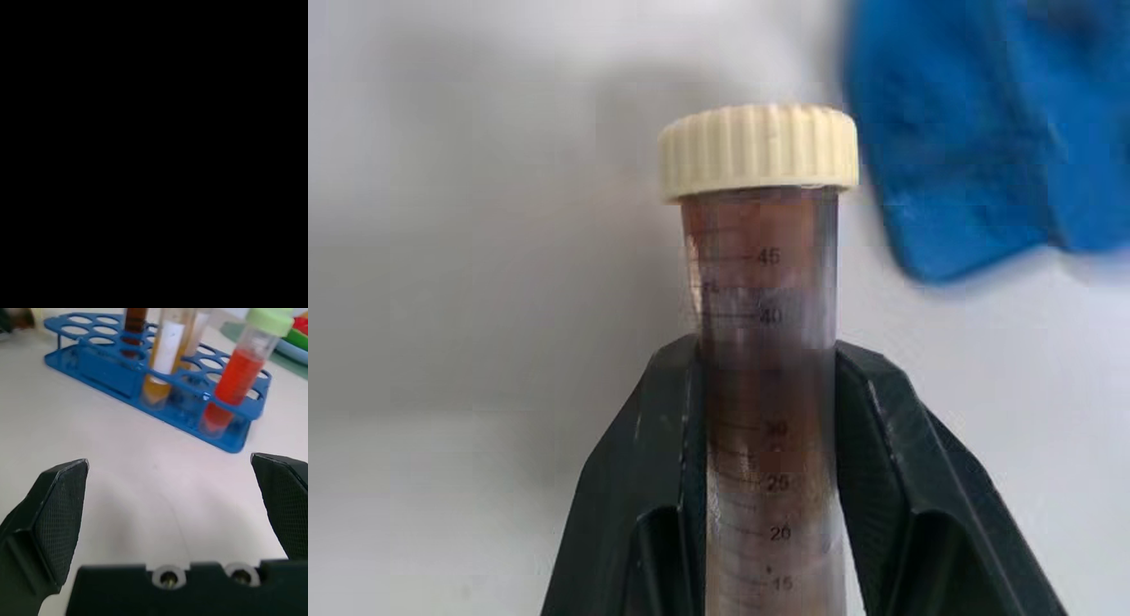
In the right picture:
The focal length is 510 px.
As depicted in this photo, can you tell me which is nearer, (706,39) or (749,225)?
(749,225)

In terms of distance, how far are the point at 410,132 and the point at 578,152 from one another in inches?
1.23

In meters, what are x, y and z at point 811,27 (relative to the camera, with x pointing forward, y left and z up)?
(0.119, -0.022, 0.067)

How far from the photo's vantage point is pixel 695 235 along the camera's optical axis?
81 mm

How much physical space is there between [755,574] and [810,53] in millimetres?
114

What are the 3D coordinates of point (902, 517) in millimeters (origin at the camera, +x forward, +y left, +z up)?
(60, -22, -25)

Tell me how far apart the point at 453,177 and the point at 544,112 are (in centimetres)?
2.2

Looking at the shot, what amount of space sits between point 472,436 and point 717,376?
0.181ft

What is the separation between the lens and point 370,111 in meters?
0.093

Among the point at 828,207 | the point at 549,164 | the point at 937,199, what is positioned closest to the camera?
the point at 828,207

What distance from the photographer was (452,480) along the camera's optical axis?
10.1 cm

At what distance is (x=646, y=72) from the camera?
109mm

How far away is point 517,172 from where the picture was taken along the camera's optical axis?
102mm

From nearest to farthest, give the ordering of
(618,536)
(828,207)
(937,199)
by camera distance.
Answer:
(618,536) < (828,207) < (937,199)

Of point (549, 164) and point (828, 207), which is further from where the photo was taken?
point (549, 164)

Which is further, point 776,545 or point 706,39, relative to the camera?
point 706,39

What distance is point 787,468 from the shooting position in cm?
8.2

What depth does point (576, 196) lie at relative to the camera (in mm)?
105

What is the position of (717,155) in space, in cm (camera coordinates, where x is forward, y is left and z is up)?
(7.2, 0.0, 2.2)

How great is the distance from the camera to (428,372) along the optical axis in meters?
0.100

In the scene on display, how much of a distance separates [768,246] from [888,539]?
1.69 inches

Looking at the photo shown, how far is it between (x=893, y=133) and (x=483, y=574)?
0.138 metres

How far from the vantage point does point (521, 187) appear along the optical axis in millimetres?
102
